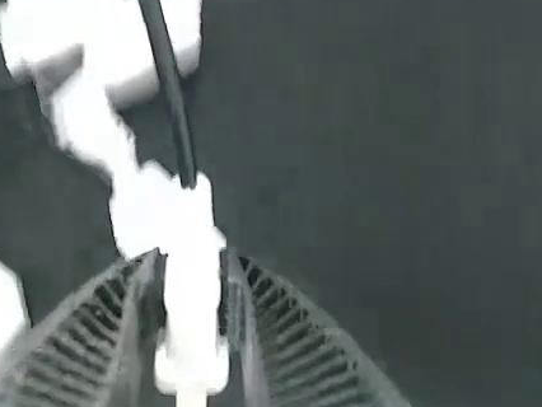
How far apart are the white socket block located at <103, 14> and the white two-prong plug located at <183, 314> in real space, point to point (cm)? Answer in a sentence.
The Euclidean distance from the white socket block located at <103, 14> to the white two-prong plug located at <183, 314> measures 17 cm.
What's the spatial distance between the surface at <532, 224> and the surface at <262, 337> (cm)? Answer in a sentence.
The distance separating the surface at <532, 224> and the surface at <262, 337> is roughly 25 cm.
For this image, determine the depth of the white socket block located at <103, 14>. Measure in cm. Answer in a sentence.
Looking through the camera, the white socket block located at <103, 14> is about 24 cm away.
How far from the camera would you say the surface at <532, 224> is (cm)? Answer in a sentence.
The estimated depth of the surface at <532, 224> from the camera is 31 cm.
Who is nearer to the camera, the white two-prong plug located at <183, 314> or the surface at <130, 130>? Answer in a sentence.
Of the surface at <130, 130> and the white two-prong plug located at <183, 314>, the one nearer the lens is the white two-prong plug located at <183, 314>.
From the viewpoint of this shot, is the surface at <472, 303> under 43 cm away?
yep
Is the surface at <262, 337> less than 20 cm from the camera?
yep
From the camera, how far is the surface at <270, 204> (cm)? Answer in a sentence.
The surface at <270, 204> appears at a camera distance of 28 cm.
